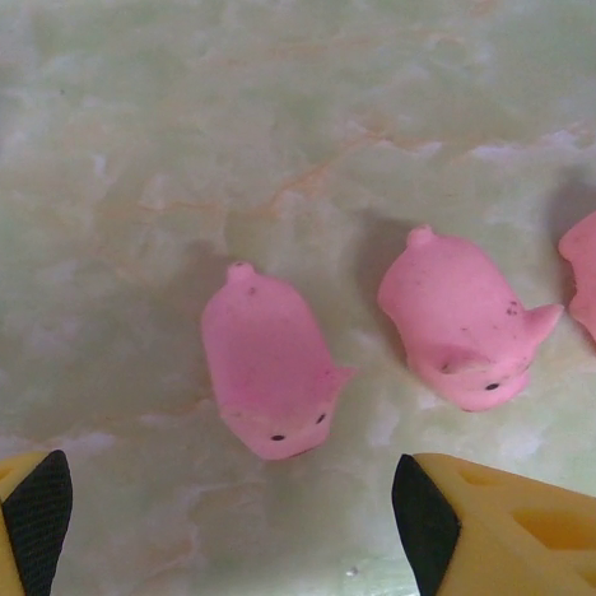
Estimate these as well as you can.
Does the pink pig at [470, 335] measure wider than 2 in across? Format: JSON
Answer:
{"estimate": false}
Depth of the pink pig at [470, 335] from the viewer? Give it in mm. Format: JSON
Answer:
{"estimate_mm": 120}
